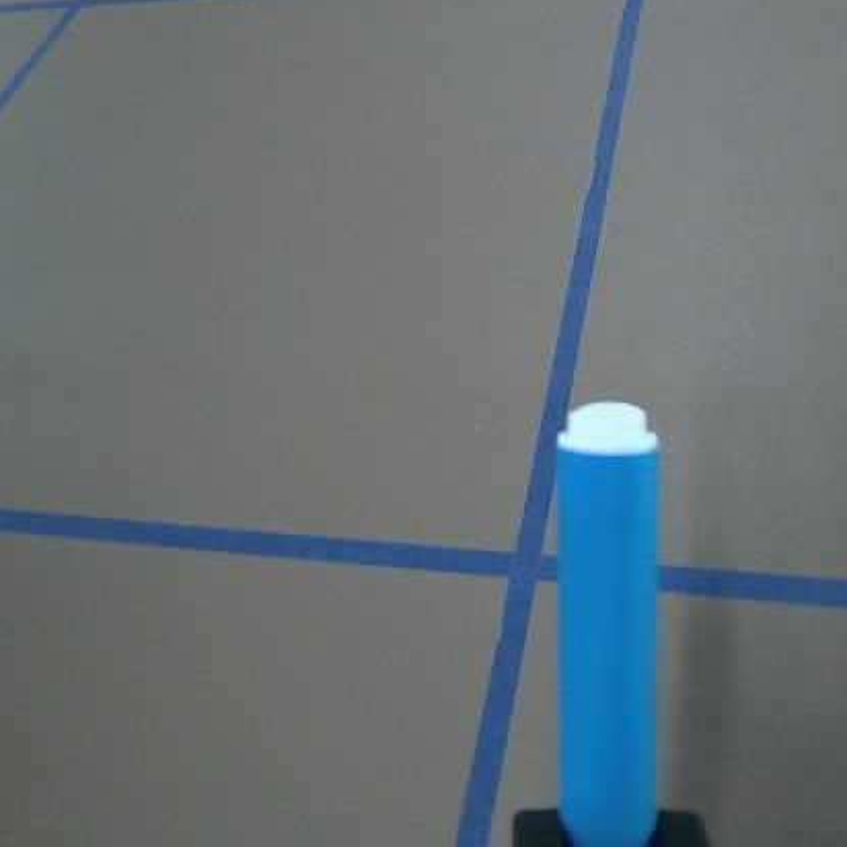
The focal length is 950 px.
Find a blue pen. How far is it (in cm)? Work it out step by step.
Pixel: (609, 457)
Edges: (560, 624), (654, 624)
Apparent size = 654 - 560 = 94 px
Actual size ≈ 1.5 cm
Distance from the camera = focal length × actual size / apparent size = 950 × 1.5 / 94 = 15.2 cm
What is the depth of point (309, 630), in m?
0.349
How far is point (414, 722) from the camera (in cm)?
32.1
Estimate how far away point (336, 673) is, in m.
0.337
